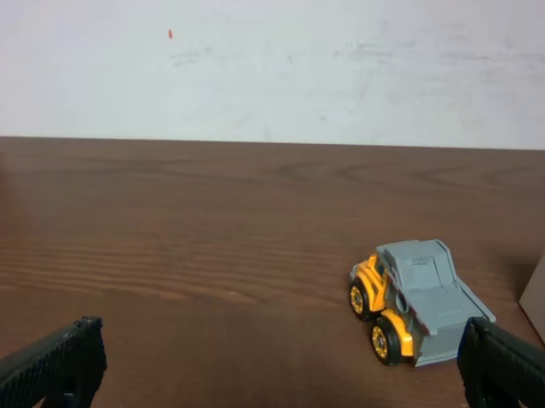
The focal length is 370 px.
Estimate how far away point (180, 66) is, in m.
0.57
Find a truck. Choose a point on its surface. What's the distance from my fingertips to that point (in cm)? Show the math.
Where the fingertips would meet: pixel (272, 337), depth ≈ 9.5 cm
Truck: pixel (412, 296), depth ≈ 24.7 cm
Forward = object depth − fingertip depth = 24.7 − 9.5 = 15.2 cm
Right of the fingertips ≈ 9.1 cm
Down from the fingertips ≈ 2.6 cm
Distance = √(forward² + right² + down²) = √(15.2² + 9.1² + 2.6²) = 17.9 cm
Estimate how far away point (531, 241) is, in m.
0.40
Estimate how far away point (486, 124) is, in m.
0.57
